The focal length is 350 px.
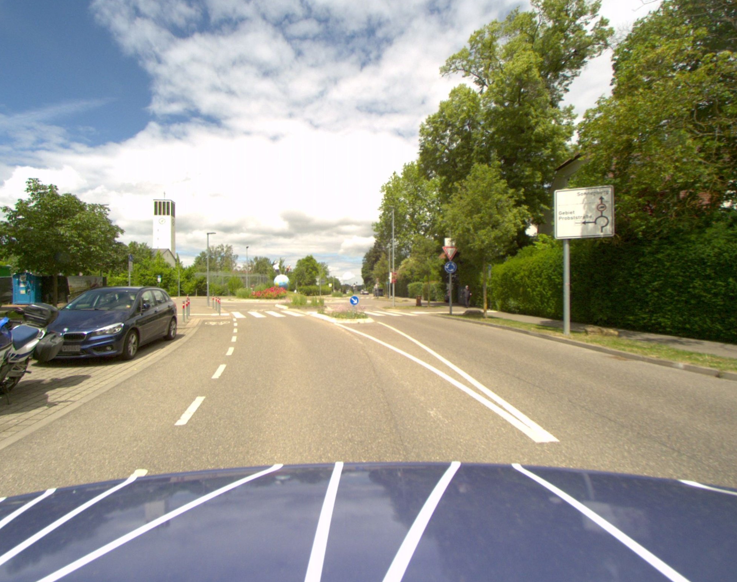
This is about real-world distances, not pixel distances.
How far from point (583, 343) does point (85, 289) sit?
29214 mm

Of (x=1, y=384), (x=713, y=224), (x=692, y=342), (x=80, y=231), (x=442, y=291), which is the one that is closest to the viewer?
(x=1, y=384)

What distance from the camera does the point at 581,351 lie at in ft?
30.6

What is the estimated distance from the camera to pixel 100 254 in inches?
646

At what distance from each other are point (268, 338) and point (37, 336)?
254 inches

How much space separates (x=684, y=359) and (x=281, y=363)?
29.1 feet

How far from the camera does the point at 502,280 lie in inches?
919

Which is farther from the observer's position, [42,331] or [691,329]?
[691,329]

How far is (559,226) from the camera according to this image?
11151 millimetres

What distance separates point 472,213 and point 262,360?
42.3ft

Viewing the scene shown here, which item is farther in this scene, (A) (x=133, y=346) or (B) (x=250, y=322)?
(B) (x=250, y=322)

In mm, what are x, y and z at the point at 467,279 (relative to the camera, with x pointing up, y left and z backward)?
(944, -7768, -28512)

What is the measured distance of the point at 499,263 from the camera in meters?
25.3

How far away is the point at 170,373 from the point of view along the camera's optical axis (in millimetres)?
6564

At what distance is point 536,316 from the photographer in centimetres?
1912

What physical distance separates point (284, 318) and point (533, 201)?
19642 mm

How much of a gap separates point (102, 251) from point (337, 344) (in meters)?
16.8

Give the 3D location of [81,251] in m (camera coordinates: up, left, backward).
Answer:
(1.99, 14.55, -16.23)

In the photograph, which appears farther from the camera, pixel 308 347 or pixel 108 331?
pixel 308 347

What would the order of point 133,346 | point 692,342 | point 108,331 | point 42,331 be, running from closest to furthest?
point 42,331 < point 108,331 < point 133,346 < point 692,342

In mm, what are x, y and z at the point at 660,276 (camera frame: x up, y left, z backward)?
(486, -9380, -12052)

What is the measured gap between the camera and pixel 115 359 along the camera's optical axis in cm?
648

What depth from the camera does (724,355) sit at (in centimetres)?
891
